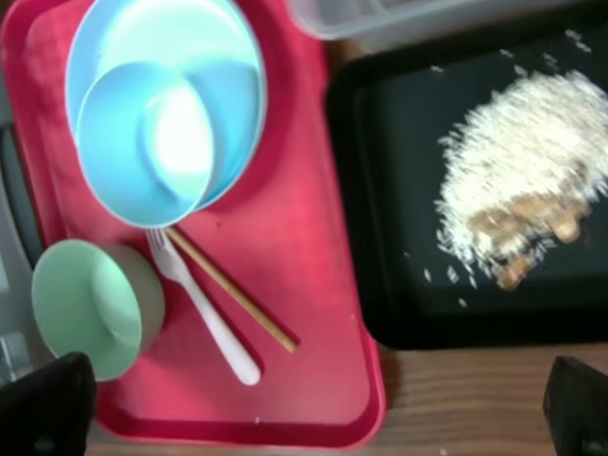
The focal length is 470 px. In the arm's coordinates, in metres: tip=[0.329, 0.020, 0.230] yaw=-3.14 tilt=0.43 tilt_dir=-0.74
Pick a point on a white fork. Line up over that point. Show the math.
White fork: pixel (168, 258)
Going straight down, the gripper lands at: (435, 211)
Offset right in the image ≈ -0.217 m
Offset up in the image ≈ -0.053 m
Image right, in the arm's axes = (cos(yaw), sin(yaw)) = (cos(-3.14), sin(-3.14)) = (-1.000, -0.002)
Image up, in the arm's axes = (-sin(yaw), cos(yaw)) = (0.002, -1.000)
Move = offset right · image right + offset up · image up = -0.217 · (-1.000, -0.002) + (-0.053) · (0.002, -1.000) = (0.217, 0.053) m
Target = tip + move = (0.329, 0.020) + (0.217, 0.053) = (0.546, 0.073) m
Length of the move = √(0.217² + 0.053²) = 0.223 m
Already lined up (within 0.02 m)? 0.223 ≥ 0.02, so no
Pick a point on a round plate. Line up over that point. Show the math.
Round plate: pixel (165, 19)
Going straight down, the gripper lands at: (435, 211)
Offset right in the image ≈ -0.208 m
Offset up in the image ≈ 0.138 m
Image right, in the arm's axes = (cos(yaw), sin(yaw)) = (cos(-3.14), sin(-3.14)) = (-1.000, -0.002)
Image up, in the arm's axes = (-sin(yaw), cos(yaw)) = (0.002, -1.000)
Move = offset right · image right + offset up · image up = -0.208 · (-1.000, -0.002) + 0.138 · (0.002, -1.000) = (0.208, -0.138) m
Target = tip + move = (0.329, 0.020) + (0.208, -0.138) = (0.537, -0.118) m
Length of the move = √(0.208² + (-0.138)²) = 0.250 m
Already lined up (within 0.02 m)? 0.250 ≥ 0.02, so no
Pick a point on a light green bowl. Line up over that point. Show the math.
Light green bowl: pixel (97, 294)
Going straight down, the gripper lands at: (435, 211)
Offset right in the image ≈ -0.303 m
Offset up in the image ≈ -0.098 m
Image right, in the arm's axes = (cos(yaw), sin(yaw)) = (cos(-3.14), sin(-3.14)) = (-1.000, -0.002)
Image up, in the arm's axes = (-sin(yaw), cos(yaw)) = (0.002, -1.000)
Move = offset right · image right + offset up · image up = -0.303 · (-1.000, -0.002) + (-0.098) · (0.002, -1.000) = (0.303, 0.099) m
Target = tip + move = (0.329, 0.020) + (0.303, 0.099) = (0.632, 0.119) m
Length of the move = √(0.303² + 0.099²) = 0.319 m
Already lined up (within 0.02 m)? 0.319 ≥ 0.02, so no
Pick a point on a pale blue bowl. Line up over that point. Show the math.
Pale blue bowl: pixel (145, 132)
Going straight down, the gripper lands at: (435, 211)
Offset right in the image ≈ -0.236 m
Offset up in the image ≈ 0.051 m
Image right, in the arm's axes = (cos(yaw), sin(yaw)) = (cos(-3.14), sin(-3.14)) = (-1.000, -0.002)
Image up, in the arm's axes = (-sin(yaw), cos(yaw)) = (0.002, -1.000)
Move = offset right · image right + offset up · image up = -0.236 · (-1.000, -0.002) + 0.051 · (0.002, -1.000) = (0.236, -0.051) m
Target = tip + move = (0.329, 0.020) + (0.236, -0.051) = (0.565, -0.031) m
Length of the move = √(0.236² + (-0.051)²) = 0.241 m
Already lined up (within 0.02 m)? 0.241 ≥ 0.02, so no
